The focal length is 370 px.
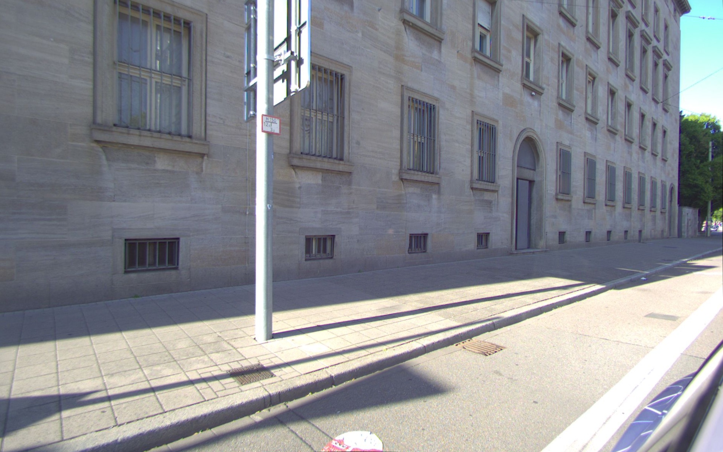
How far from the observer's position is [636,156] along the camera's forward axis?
24.0 m

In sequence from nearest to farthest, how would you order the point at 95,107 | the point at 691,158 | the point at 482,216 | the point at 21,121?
the point at 21,121 → the point at 95,107 → the point at 482,216 → the point at 691,158

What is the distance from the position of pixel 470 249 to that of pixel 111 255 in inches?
385

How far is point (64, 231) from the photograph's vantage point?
5401mm

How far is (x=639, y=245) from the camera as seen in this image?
2058cm

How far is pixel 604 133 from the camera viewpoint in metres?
20.1

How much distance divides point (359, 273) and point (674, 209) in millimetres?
34839

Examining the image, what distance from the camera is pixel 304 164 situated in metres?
7.97

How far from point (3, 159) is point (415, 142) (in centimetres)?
882

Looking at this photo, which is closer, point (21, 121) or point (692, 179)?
point (21, 121)

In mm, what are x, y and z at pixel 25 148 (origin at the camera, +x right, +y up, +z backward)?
(-4534, 959, -5122)

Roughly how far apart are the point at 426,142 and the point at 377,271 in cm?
422

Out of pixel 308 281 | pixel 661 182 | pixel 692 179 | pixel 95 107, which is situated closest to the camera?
pixel 95 107

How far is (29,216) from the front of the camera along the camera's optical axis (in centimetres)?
516

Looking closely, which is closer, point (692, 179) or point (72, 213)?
point (72, 213)

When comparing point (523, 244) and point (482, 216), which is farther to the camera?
point (523, 244)

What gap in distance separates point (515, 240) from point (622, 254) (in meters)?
5.15

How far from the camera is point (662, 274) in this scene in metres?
11.0

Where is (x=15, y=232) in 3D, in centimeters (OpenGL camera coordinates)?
(-464, -14, -508)

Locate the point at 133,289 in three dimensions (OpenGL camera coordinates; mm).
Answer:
(-3543, -1041, -5943)

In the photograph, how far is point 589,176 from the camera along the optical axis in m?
19.0

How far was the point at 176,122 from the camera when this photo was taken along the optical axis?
6.68 m

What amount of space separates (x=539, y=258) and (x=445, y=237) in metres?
3.91
